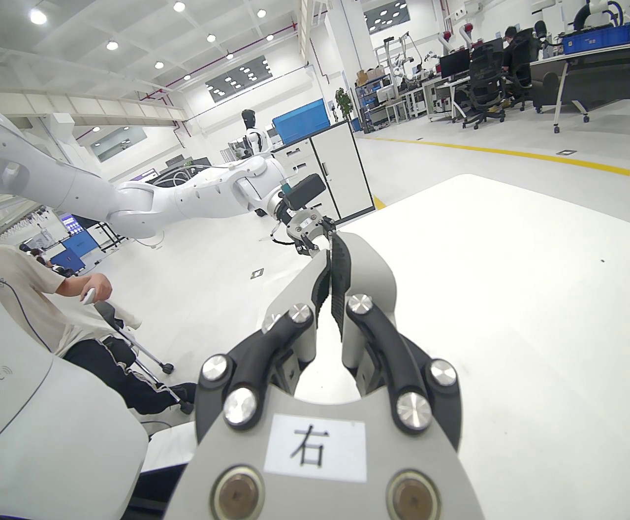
Input: Of the spot at <256, 271> and the spot at <339, 388>, which sits deeper in the scene? Answer in JSON.
Output: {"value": "spot at <256, 271>"}
Input: What's the range from the camera to the spot at <520, 42>? (Unit: feet) Answer in JSON.
Output: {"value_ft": 9.4}
Input: What's the depth to the spot at <330, 140>? (Unit: feet) Answer in JSON.
Output: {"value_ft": 7.1}
Input: Check whether the distance from the camera to the spot at <511, 76> exceeds 5 feet. Answer in JSON.
Output: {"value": true}
Input: Could you estimate how far the spot at <161, 61> is from the camera? (Unit: feet) Answer in JSON.
Output: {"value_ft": 15.6}
Input: how far is it the spot at <256, 271> to the spot at <211, 74>
(Unit: feet) Answer in JSON.
Output: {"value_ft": 19.6}
Input: Need depth of the spot at <211, 74> from the camera. (Unit: feet) Answer in JSON.
Output: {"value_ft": 18.2}
